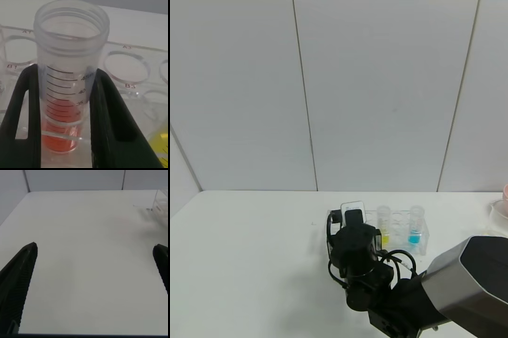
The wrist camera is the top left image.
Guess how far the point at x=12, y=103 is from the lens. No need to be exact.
The camera is 10cm from the point at x=12, y=103.
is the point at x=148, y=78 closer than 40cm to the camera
Yes.
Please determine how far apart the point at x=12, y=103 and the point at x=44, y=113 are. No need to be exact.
About 3cm, straight-line.
